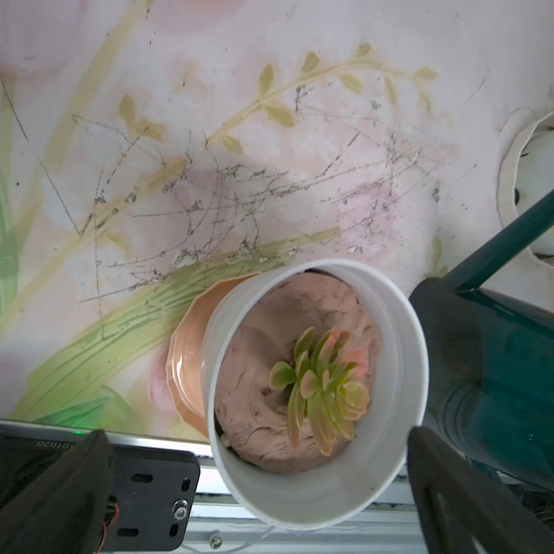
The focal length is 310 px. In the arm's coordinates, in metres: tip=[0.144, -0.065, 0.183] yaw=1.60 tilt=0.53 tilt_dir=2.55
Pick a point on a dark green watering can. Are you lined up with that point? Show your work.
Dark green watering can: pixel (544, 395)
Where the gripper would land: (193, 328)
Error right in the image ≈ 0.236 m
Error up in the image ≈ -0.042 m
Image right, in the arm's axes = (cos(yaw), sin(yaw)) = (cos(1.60), sin(1.60)) = (-0.029, 1.000)
Image up, in the arm's axes = (-sin(yaw), cos(yaw)) = (-1.000, -0.029)
Move = error right × image right + error up × image up = 0.236 × (-0.029, 1.000) + (-0.042) × (-1.000, -0.029) = (0.035, 0.237) m
New position = tip + move = (0.144, -0.065) + (0.035, 0.237) = (0.179, 0.172) m
Length of the move = √(0.035² + 0.237²) = 0.240 m
Lined up (within 0.02 m)? 0.240 ≥ 0.02, so no
